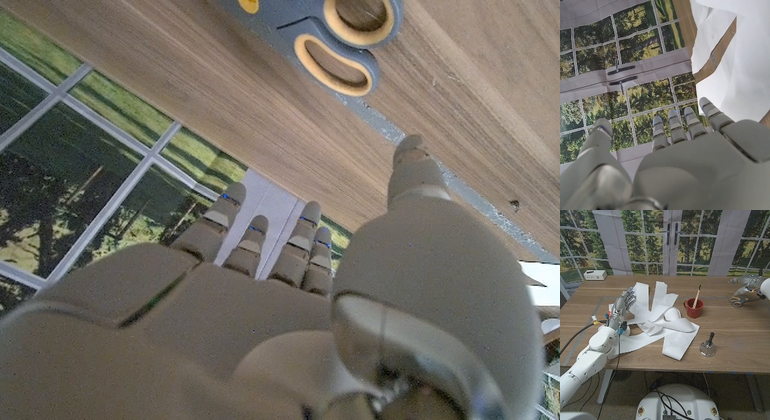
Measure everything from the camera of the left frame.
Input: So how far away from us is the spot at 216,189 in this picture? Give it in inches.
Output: 17.6 in
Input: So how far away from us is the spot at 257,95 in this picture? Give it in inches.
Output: 11.5 in
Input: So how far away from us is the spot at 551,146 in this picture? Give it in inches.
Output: 6.8 in
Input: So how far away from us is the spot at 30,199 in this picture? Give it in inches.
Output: 14.6 in
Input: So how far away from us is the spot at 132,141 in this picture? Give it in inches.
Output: 16.5 in
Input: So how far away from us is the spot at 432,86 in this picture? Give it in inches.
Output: 7.2 in
